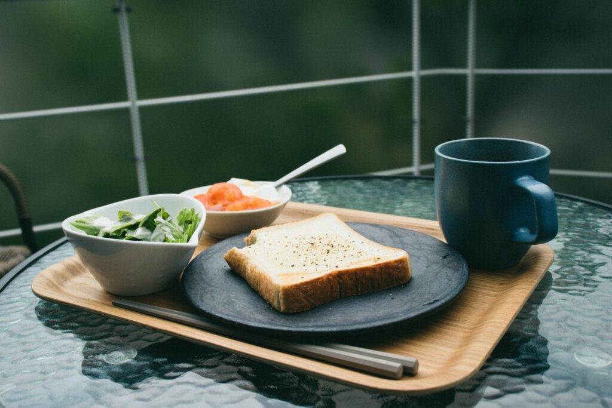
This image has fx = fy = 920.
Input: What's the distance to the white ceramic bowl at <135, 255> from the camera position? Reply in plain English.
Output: It's about 68.7 cm away.
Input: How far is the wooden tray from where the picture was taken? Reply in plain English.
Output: Around 63.2 cm.
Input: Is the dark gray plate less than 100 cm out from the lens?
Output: Yep
